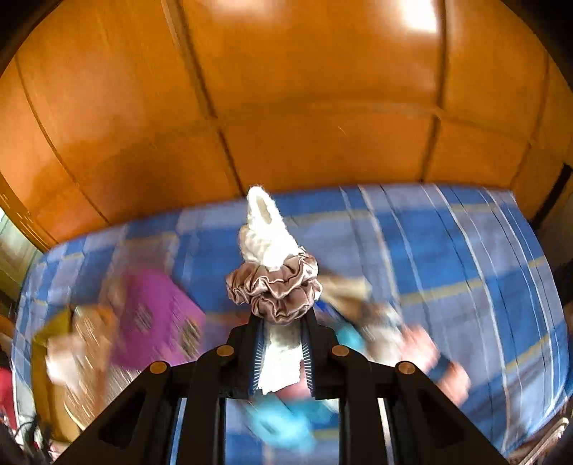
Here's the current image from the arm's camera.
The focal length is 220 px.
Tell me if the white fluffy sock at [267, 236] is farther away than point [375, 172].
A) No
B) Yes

A

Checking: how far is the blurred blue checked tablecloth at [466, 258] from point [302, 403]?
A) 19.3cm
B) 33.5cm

B

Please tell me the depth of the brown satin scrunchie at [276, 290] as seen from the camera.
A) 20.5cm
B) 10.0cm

B

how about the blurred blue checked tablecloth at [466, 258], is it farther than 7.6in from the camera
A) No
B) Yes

B

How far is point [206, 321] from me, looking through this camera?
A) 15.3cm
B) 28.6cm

B

